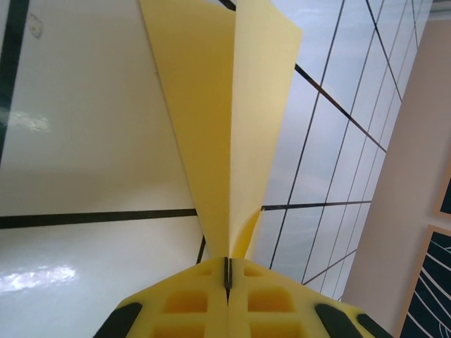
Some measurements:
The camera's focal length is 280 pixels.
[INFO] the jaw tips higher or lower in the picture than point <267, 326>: higher
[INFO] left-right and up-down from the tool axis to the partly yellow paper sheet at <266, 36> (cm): right: 2 and up: 7
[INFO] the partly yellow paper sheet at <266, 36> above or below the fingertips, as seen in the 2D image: above
